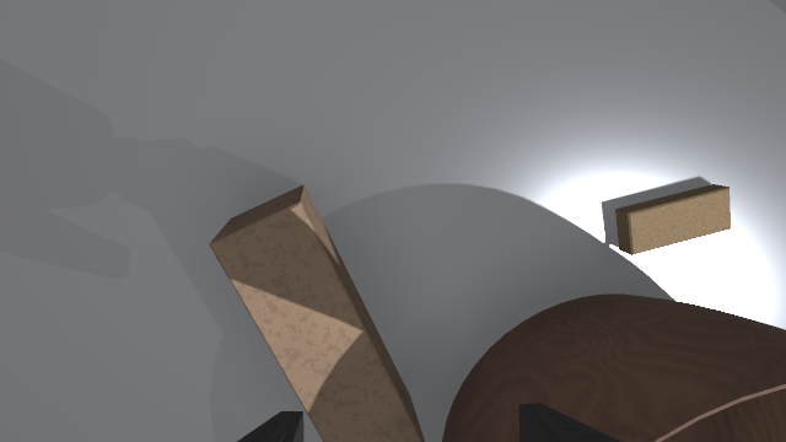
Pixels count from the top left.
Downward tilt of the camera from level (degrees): 75°
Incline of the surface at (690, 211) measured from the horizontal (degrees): 0°
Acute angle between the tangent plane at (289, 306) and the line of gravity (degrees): 90°
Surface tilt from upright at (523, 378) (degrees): 9°
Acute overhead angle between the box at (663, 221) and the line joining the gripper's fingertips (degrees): 12°
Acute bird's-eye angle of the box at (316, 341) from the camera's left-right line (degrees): 66°
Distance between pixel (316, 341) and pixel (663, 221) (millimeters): 170 millimeters
